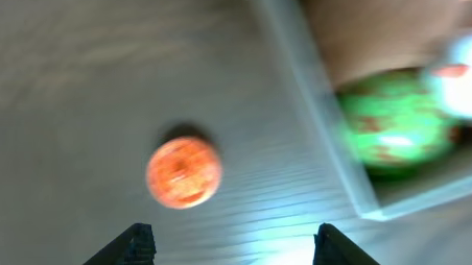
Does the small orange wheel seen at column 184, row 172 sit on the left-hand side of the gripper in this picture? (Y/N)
Y
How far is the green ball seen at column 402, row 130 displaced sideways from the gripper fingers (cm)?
9.5 cm right
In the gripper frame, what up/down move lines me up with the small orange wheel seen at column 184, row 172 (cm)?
7.2 cm down
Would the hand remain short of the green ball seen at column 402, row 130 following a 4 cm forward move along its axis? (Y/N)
Y
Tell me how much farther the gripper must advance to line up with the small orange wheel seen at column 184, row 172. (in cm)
13.8 cm
